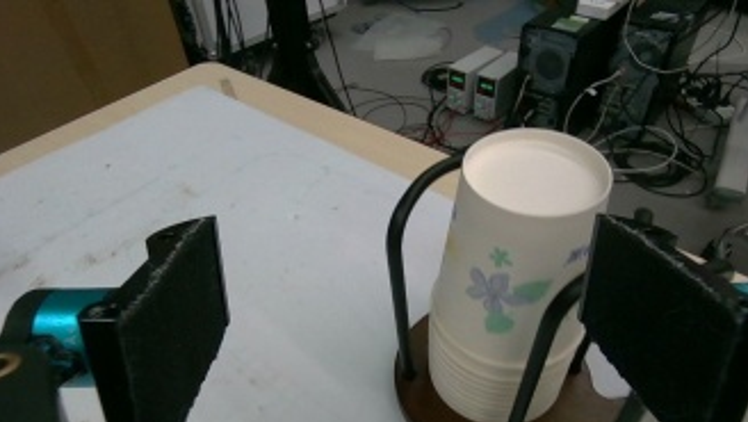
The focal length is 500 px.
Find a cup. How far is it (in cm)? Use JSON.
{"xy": [534, 176], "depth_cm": 19.0}
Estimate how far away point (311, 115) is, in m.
0.55
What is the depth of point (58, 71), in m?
1.57
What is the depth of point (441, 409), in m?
0.26
